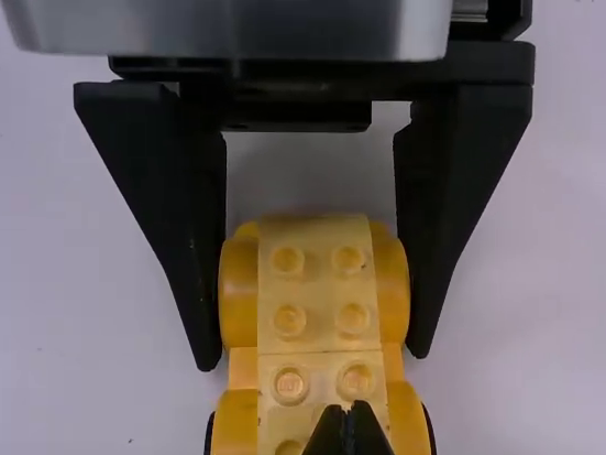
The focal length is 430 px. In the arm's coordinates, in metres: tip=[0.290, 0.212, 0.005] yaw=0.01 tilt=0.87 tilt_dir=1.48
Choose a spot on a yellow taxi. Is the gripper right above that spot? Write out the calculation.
Yellow taxi: at (318, 285)
Where the gripper would land: (333, 436)
Gap right in the picture ≈ -0.008 m
Gap up in the picture ≈ 0.035 m
Picture right, in the arm's axes = (cos(yaw), sin(yaw)) = (cos(0.01), sin(0.01)) = (1.000, 0.010)
Picture up, in the arm's axes = (-sin(yaw), cos(yaw)) = (-0.010, 1.000)
Move = gap right · picture right + gap up · picture up = -0.008 · (1.000, 0.010) + 0.035 · (-0.010, 1.000) = (-0.008, 0.035) m
New position = tip + move = (0.290, 0.212) + (-0.008, 0.035) = (0.282, 0.247) m
Length of the move = √((-0.008)² + 0.035²) = 0.036 m
Lined up (within 0.02 m)? 0.036 ≥ 0.02, so no
